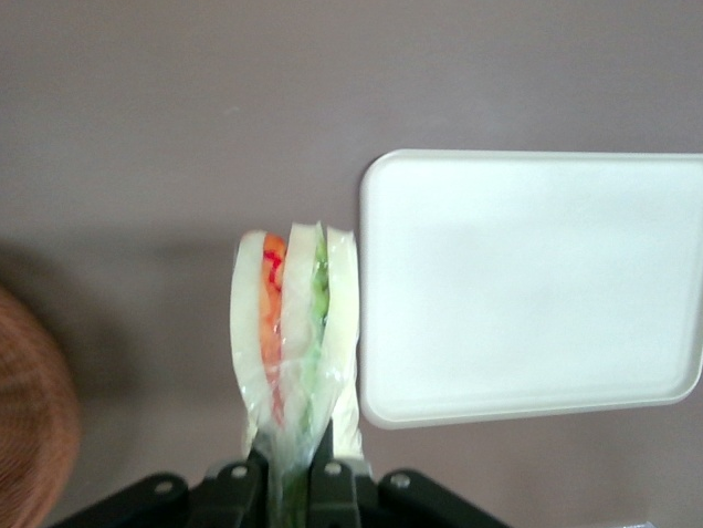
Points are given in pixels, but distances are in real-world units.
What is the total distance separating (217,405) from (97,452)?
11.9 centimetres

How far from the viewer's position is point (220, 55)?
35.6 cm

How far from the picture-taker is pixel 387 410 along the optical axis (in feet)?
1.414

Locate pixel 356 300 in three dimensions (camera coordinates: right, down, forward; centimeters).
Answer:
(0.2, 1.3, 15.0)

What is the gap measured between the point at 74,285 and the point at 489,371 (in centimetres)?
40.0

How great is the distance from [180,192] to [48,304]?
6.01 inches

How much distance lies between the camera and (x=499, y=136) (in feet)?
1.304

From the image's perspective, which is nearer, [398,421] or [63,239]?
[63,239]

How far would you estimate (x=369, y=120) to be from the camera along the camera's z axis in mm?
380

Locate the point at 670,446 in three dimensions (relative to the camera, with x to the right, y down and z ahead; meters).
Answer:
(0.368, 0.211, 0.487)

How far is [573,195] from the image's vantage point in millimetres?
416

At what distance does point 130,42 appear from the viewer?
0.346 metres

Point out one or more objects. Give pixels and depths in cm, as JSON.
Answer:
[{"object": "basket", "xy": [32, 420], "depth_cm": 34.4}, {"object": "sandwich", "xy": [295, 330], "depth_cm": 14.1}, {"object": "tray", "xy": [527, 281], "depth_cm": 42.6}]

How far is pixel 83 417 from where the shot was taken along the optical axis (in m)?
0.394

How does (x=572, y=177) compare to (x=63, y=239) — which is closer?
(x=63, y=239)

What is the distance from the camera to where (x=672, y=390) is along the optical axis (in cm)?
47.3

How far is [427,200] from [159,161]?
0.237 m

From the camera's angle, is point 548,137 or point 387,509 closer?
point 387,509
